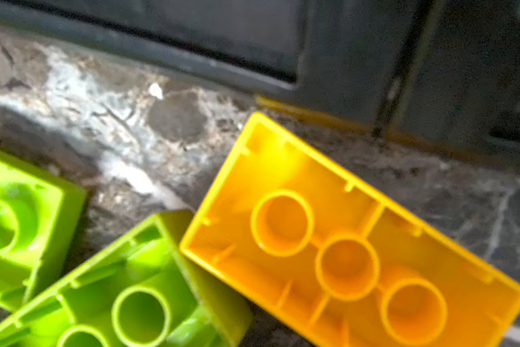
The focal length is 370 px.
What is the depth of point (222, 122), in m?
0.099
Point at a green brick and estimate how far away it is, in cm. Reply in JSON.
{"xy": [139, 319], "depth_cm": 8.3}
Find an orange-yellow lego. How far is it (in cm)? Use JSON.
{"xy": [297, 234], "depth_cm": 7.9}
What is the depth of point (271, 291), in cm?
7.8
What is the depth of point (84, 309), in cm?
8.6
